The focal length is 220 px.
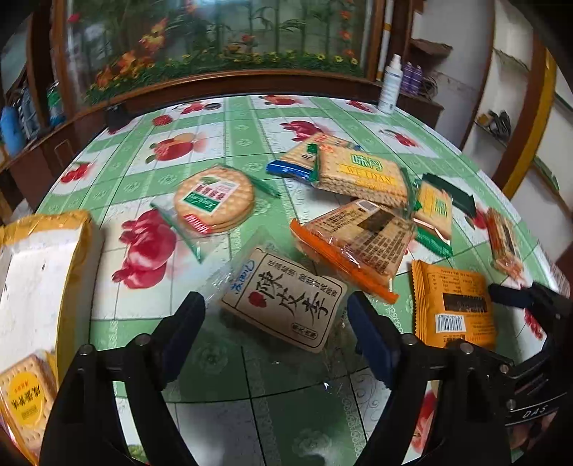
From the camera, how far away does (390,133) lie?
1.179 feet

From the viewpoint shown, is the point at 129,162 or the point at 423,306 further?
the point at 129,162

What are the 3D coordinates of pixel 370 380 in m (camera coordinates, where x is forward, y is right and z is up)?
(0.106, 0.059, -0.091)

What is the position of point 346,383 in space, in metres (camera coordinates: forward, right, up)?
(0.106, 0.043, -0.089)

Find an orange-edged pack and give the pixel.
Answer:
(358, 240)

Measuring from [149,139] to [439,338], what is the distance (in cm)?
44.3

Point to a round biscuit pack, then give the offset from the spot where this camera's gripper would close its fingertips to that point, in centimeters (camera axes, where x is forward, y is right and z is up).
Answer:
[215, 203], offset (4.7, -5.0, 6.1)

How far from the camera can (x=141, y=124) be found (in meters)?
0.360

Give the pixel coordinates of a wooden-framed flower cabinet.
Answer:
[222,43]

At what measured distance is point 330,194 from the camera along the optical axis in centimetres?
21.6

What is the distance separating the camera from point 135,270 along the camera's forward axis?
14.9cm

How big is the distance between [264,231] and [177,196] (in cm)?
8.5

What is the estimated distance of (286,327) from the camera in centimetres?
10.5

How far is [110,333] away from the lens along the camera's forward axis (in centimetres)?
11.3

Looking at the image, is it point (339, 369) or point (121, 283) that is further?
point (121, 283)

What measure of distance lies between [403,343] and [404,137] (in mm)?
435

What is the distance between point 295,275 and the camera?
113 millimetres

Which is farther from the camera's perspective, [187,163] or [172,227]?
[187,163]

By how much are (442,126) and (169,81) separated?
5.846ft

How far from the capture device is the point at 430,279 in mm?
135

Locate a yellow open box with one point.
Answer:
[43, 258]

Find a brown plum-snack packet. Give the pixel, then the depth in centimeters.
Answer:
[283,301], 10.9 centimeters

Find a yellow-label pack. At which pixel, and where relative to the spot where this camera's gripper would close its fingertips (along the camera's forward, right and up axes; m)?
(361,176), offset (0.038, 0.072, 0.083)
